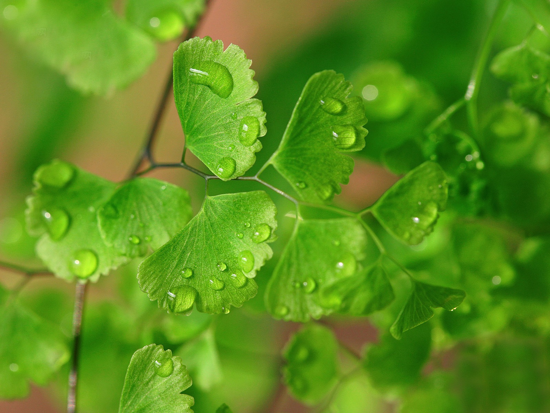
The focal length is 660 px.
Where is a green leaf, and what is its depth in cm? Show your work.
Pixel: (218, 105)
Edge pixels: (199, 38), (238, 176)
Size in pixels = √((238 - 199)² + (176 - 38)²) = 143 px
True size ≈ 1.5 cm
Distance = focal length × true size / size in pixels = 660 × 1.5 / 143 = 6.9 cm
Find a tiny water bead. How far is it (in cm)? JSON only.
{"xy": [213, 77], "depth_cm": 6.7}
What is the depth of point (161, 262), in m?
0.070
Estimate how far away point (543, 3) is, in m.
0.082
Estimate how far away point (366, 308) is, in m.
0.075
